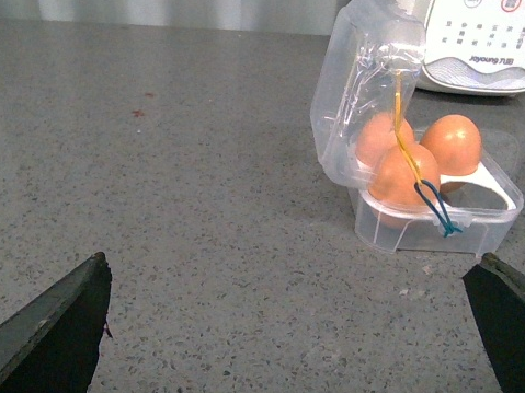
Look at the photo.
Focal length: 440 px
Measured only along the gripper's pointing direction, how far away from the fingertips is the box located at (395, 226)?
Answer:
Around 13.4 cm
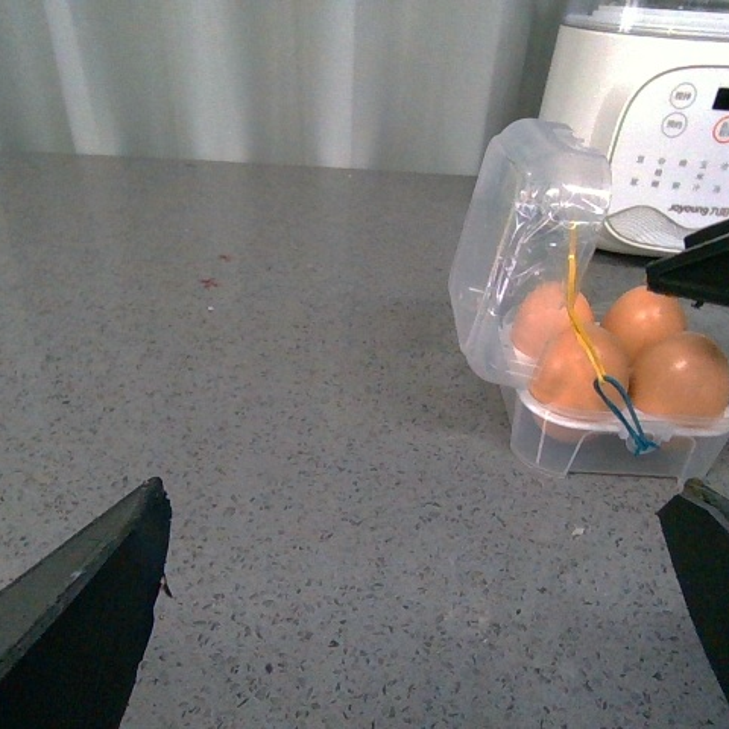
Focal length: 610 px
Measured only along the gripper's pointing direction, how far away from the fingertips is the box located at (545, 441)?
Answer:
Around 13.6 cm
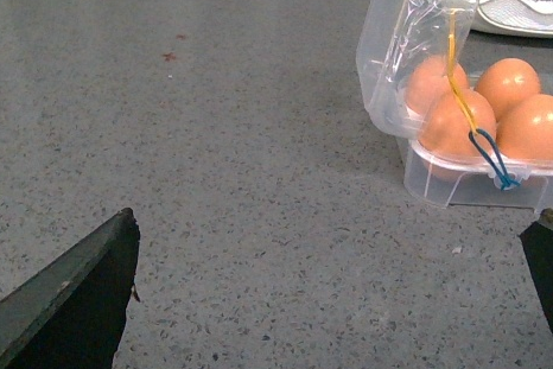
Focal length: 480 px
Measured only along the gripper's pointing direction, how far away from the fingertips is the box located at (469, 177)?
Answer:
Around 13.3 cm
